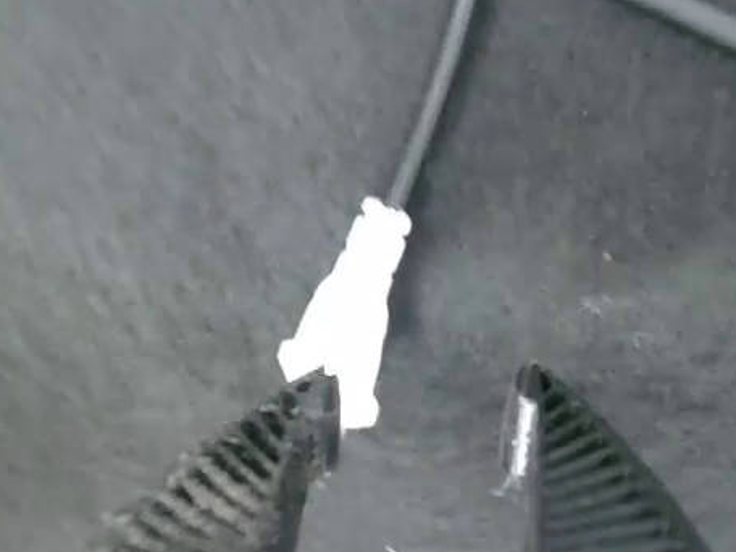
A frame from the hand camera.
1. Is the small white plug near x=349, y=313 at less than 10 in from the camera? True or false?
True.
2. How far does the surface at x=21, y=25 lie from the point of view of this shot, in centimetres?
12.7 cm.
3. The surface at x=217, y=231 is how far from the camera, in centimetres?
14.0 cm.
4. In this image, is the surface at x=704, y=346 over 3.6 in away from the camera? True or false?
True.
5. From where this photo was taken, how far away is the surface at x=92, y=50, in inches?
5.0 in.
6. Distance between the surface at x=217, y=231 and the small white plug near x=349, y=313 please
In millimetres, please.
30 mm.
